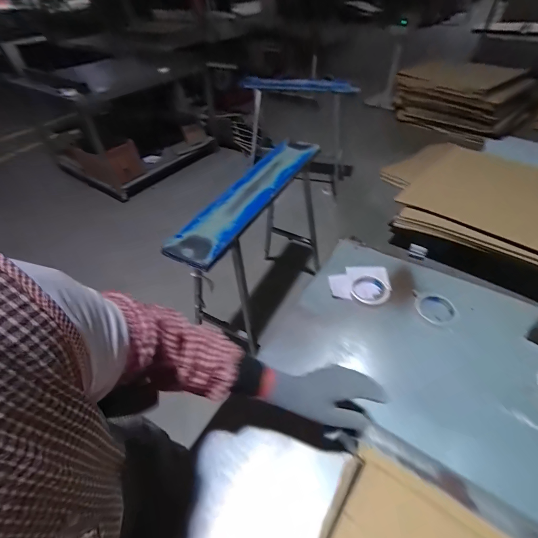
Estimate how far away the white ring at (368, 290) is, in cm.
74.8
